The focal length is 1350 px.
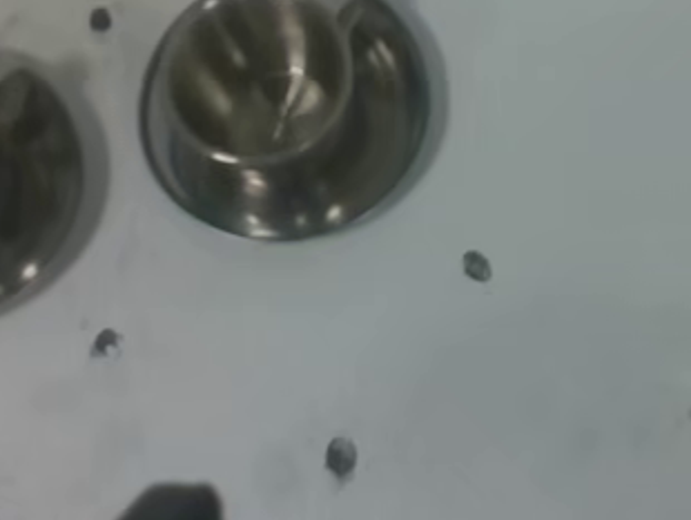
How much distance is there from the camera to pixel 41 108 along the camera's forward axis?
1.470ft

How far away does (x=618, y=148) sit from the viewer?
0.43 metres

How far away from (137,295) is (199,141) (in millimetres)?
63

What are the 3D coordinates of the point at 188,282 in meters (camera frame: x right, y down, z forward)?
(-0.050, 0.007, 0.437)

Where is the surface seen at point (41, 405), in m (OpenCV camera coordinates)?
(-0.093, 0.044, 0.433)

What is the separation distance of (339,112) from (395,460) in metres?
0.11

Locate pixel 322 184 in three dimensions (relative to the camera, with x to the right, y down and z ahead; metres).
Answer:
(-0.007, -0.024, 0.425)

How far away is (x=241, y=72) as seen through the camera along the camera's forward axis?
417mm

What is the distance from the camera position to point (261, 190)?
0.42 meters

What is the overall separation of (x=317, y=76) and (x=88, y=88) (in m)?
0.09

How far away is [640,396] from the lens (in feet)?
1.34

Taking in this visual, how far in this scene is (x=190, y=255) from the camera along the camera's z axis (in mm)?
439

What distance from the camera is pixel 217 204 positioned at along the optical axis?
1.402 feet

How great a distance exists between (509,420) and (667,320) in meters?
0.06

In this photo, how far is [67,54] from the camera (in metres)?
0.46

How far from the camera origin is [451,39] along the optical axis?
447 mm

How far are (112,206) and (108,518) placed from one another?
98 millimetres

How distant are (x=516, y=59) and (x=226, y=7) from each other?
0.317 ft
